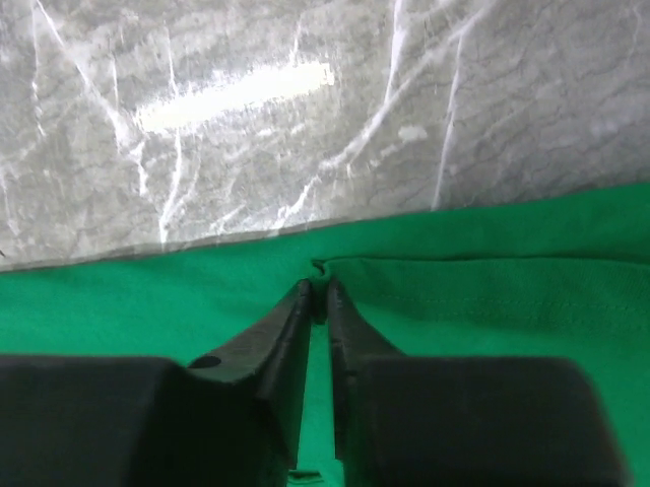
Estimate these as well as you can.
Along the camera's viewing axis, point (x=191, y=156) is 6 in out.
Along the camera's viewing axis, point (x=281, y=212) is 6 in out.
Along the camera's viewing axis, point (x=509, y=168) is 5 in out.
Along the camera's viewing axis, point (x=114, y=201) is 7 in out.
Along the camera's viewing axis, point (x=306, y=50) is 5 in out.
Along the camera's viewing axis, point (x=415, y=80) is 5 in out.
